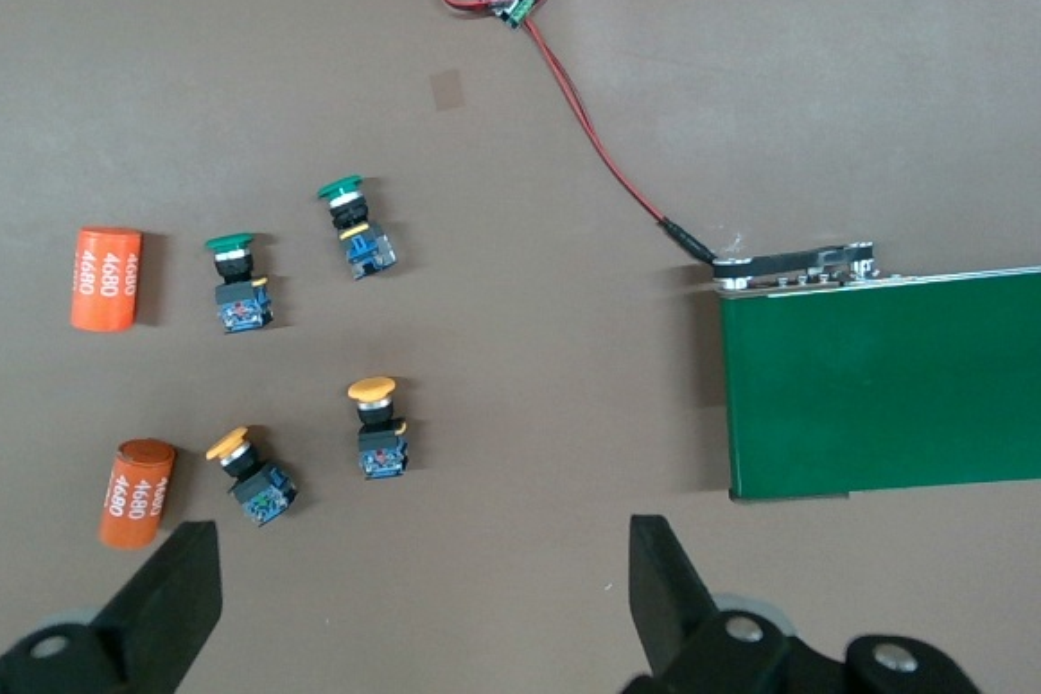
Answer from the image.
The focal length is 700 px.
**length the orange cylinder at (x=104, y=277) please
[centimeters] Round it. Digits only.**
8

